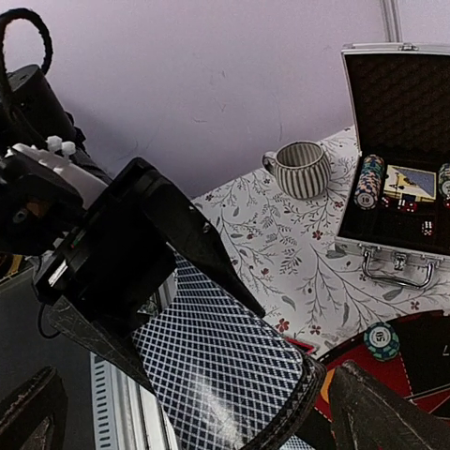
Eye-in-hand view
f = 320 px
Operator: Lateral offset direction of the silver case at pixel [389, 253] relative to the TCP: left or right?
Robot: right
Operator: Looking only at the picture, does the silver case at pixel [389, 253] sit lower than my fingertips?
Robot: no
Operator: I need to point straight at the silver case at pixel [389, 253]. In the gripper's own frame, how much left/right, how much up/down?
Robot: right by 10.7 inches, down by 4.5 inches
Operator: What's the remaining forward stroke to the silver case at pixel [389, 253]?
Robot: about 10.5 inches
